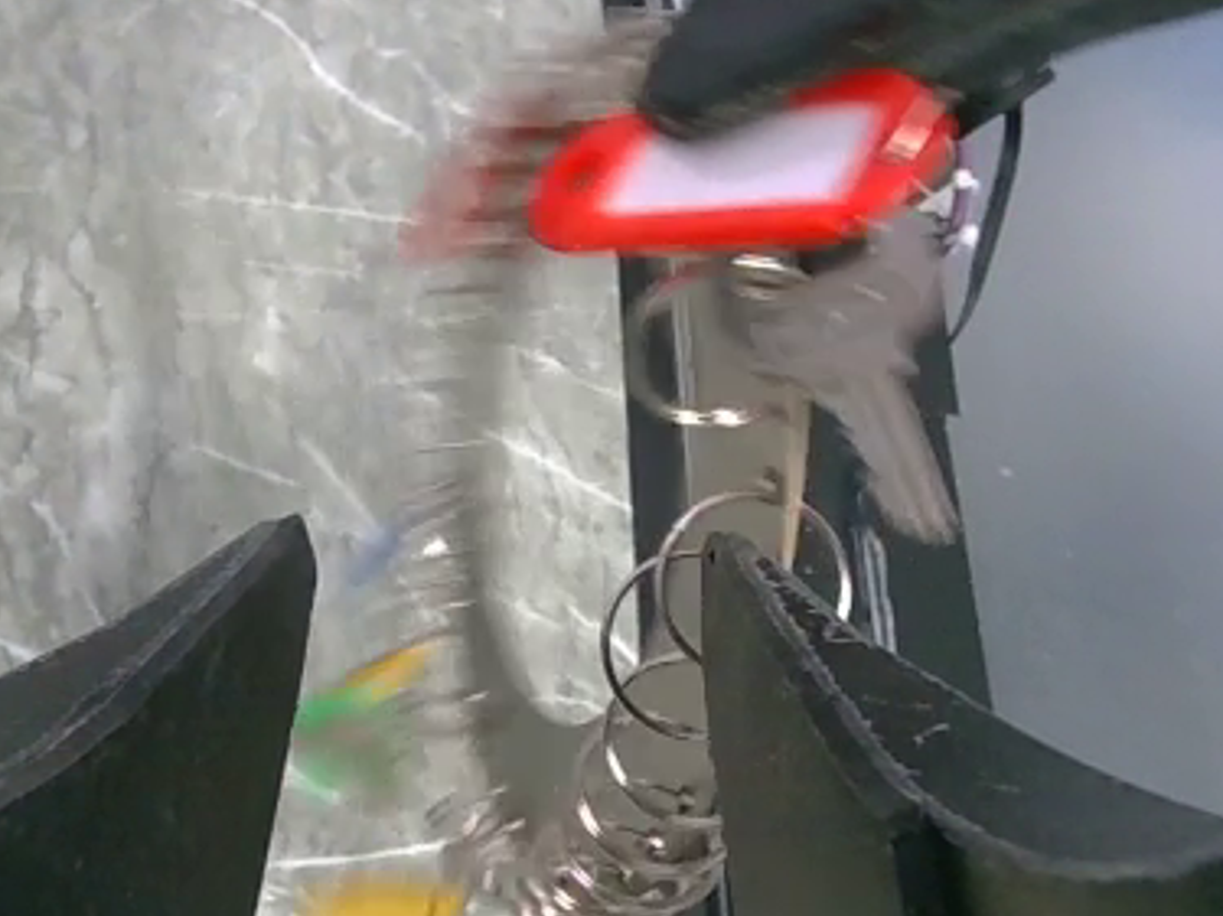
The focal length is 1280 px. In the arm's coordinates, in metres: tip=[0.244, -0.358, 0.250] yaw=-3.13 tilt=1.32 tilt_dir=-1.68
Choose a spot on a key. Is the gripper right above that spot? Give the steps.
Key: pixel (833, 334)
Spot straight below the gripper: (155, 787)
Error right in the image ≈ 0.023 m
Error up in the image ≈ 0.020 m
Image right, in the arm's axes = (cos(yaw), sin(yaw)) = (cos(-3.13), sin(-3.13)) = (-1.000, -0.012)
Image up, in the arm's axes = (-sin(yaw), cos(yaw)) = (0.012, -1.000)
Move = error right * image right + error up * image up = 0.023 * (-1.000, -0.012) + 0.020 * (0.012, -1.000) = (-0.023, -0.020) m
New position = tip + move = (0.244, -0.358) + (-0.023, -0.020) = (0.221, -0.378) m
Length of the move = sqrt((-0.023)^2 + (-0.020)^2) = 0.030 m
Lined up (within 0.02 m)? 0.030 >= 0.02, so no
